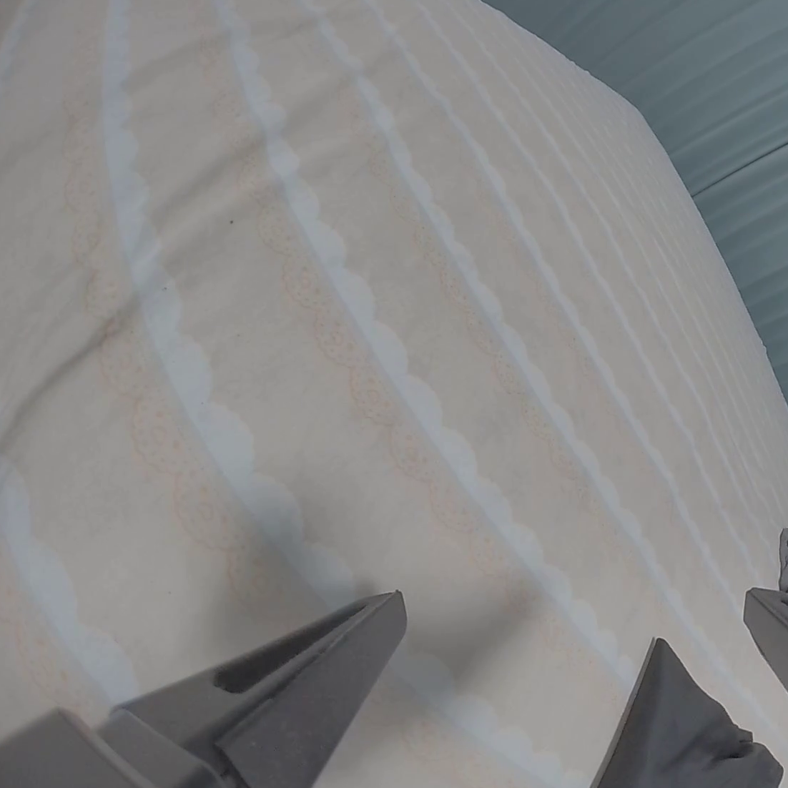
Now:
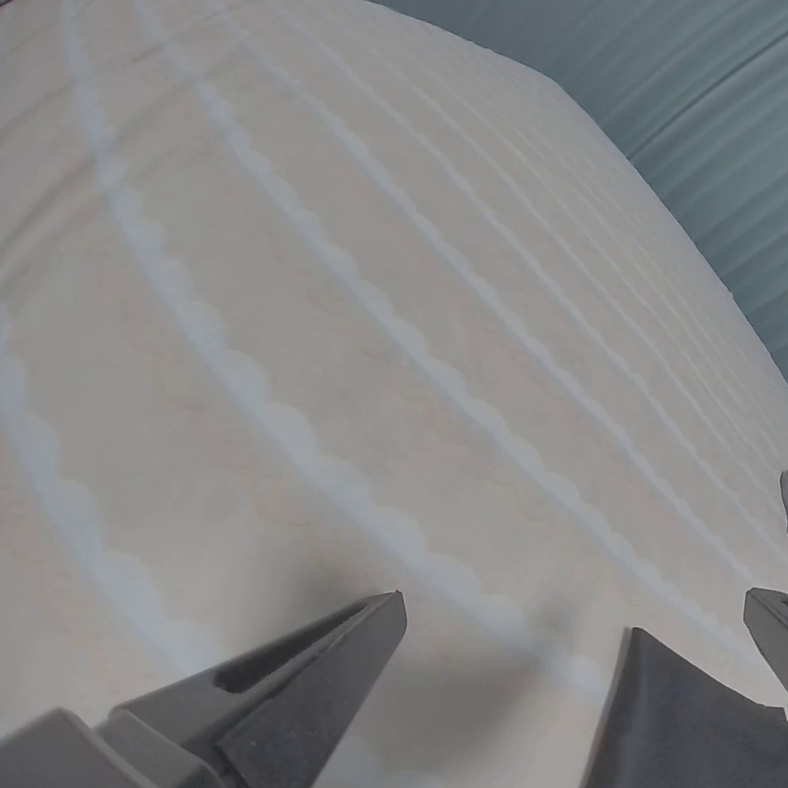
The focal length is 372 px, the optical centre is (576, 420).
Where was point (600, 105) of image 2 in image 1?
[673, 142]
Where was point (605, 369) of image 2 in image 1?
[664, 422]
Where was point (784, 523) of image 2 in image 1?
[777, 576]
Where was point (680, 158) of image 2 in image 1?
[737, 208]
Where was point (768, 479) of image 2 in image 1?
[771, 533]
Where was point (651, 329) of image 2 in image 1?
[700, 386]
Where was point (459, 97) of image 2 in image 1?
[568, 133]
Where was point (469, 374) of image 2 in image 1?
[576, 420]
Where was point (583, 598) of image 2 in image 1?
[632, 612]
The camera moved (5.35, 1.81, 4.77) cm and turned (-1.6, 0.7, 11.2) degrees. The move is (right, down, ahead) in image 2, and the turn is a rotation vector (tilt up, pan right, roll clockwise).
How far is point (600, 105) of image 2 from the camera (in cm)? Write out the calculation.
In image 1: (673, 142)
Lens distortion: too large to triangulate
Estimated depth ≈ 113.3 cm
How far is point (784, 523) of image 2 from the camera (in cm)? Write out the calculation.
In image 1: (777, 576)
Lens distortion: too large to triangulate
Estimated depth ≈ 47.4 cm
